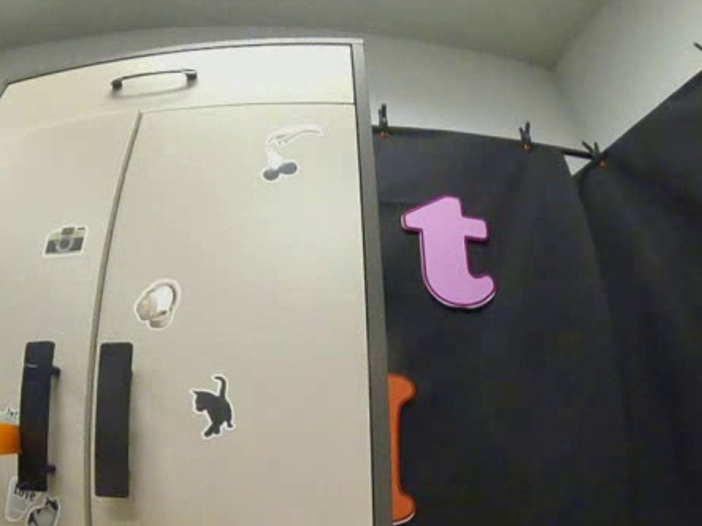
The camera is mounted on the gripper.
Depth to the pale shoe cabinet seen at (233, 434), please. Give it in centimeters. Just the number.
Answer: 41.4
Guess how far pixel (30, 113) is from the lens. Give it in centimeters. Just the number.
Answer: 61.0
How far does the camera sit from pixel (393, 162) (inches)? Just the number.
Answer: 47.8
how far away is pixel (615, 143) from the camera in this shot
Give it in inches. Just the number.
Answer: 43.9
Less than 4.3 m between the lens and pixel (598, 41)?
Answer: yes
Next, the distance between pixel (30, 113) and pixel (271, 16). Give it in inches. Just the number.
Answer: 64.4
